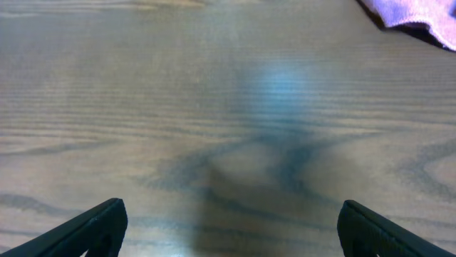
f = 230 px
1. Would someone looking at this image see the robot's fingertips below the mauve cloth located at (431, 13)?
yes
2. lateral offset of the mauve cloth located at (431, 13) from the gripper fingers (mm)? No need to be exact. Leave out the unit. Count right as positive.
221
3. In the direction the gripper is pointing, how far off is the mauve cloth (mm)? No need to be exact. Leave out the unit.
211
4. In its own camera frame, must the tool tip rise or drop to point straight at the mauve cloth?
up
